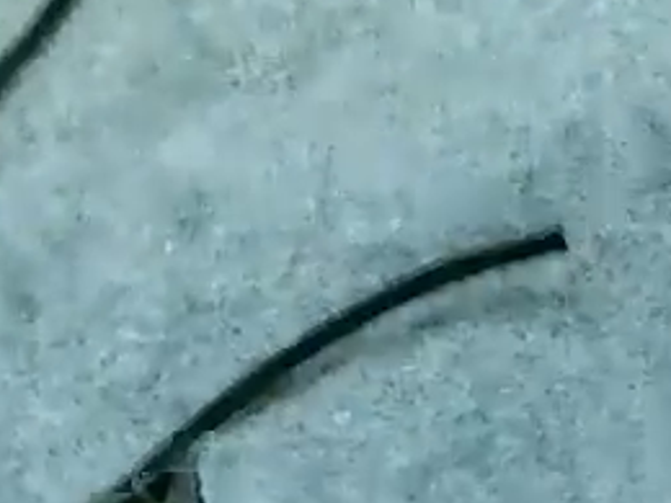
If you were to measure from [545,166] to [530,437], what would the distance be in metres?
0.049

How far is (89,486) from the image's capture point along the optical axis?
22.1 cm

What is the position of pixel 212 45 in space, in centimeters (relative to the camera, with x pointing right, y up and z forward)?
(-2.6, 4.4, 24.7)

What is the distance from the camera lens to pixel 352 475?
0.205 m

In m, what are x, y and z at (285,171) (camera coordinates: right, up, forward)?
(-0.010, 0.016, 0.231)

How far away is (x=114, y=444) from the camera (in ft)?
0.729

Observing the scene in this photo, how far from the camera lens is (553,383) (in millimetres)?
200

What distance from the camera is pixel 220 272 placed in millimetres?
228

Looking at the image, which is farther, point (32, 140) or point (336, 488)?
point (32, 140)

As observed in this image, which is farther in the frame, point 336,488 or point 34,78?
point 34,78

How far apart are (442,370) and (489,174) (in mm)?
38

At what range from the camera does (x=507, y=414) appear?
0.657 feet

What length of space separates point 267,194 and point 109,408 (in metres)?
0.052

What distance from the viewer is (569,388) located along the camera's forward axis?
0.651 ft

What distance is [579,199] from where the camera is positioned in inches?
8.23

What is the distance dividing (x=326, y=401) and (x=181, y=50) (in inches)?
3.38

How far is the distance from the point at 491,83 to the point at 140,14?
0.270 ft

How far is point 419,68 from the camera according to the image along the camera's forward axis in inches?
9.01

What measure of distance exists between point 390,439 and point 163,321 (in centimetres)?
5.3

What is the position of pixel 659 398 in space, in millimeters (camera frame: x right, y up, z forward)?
(53, -24, 193)

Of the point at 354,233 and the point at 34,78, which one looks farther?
the point at 34,78
